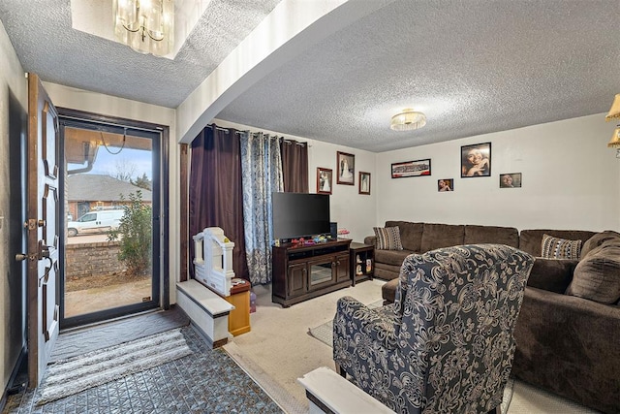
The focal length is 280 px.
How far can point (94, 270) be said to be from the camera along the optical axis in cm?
292

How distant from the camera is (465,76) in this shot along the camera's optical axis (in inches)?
98.3

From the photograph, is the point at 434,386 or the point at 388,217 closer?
the point at 434,386

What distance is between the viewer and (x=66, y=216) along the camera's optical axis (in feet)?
9.01

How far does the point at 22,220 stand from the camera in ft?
7.25

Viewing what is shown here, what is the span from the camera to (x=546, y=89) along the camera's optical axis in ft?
9.09

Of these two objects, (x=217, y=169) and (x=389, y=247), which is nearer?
(x=217, y=169)

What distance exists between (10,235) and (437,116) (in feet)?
14.3

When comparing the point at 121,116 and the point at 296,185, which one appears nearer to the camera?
the point at 121,116

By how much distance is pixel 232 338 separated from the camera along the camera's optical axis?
8.41ft

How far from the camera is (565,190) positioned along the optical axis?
12.4 ft

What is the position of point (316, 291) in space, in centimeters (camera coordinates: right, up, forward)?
(9, -115, 379)

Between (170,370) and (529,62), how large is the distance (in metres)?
3.70

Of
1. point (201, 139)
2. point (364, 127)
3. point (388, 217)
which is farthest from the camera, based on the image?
point (388, 217)

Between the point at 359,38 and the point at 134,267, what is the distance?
10.6ft

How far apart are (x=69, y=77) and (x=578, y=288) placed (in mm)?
4232

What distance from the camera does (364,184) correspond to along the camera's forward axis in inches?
228

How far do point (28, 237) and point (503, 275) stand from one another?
8.88 ft

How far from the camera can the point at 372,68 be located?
235 cm

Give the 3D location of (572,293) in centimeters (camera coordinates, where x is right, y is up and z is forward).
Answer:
(170, -56, 179)

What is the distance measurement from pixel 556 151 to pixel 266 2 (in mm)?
4330

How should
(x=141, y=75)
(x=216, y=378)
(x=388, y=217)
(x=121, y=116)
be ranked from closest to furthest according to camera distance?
(x=216, y=378), (x=141, y=75), (x=121, y=116), (x=388, y=217)

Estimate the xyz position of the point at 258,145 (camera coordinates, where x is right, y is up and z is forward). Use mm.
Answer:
(-756, 890, 4035)
